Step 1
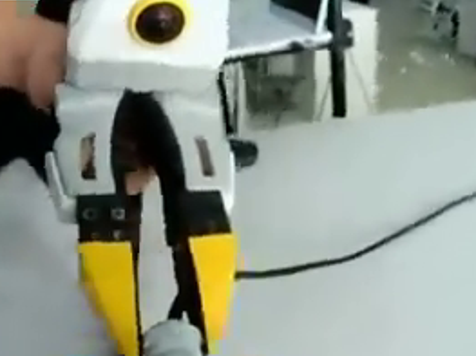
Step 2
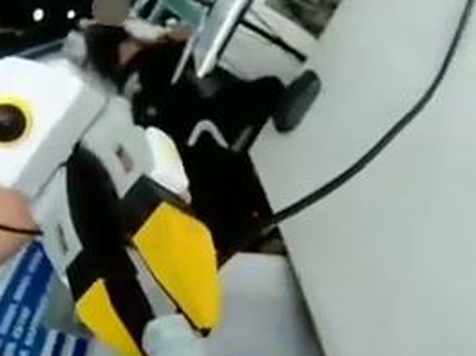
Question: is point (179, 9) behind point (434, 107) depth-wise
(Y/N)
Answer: Y

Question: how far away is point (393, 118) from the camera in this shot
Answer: Roughly 34cm from the viewpoint.

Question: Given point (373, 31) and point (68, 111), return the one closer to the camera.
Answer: Point (68, 111) is nearer the lens.

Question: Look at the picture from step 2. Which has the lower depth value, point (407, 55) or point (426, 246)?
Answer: Pretty sure it's point (426, 246).

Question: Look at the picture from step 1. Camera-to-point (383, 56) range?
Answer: Its depth is about 341cm.

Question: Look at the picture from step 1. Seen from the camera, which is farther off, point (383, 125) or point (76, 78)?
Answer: I'd go with point (383, 125).

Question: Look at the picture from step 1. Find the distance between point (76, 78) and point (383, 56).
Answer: Approximately 375cm.

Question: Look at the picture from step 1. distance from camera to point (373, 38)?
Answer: About 184cm.

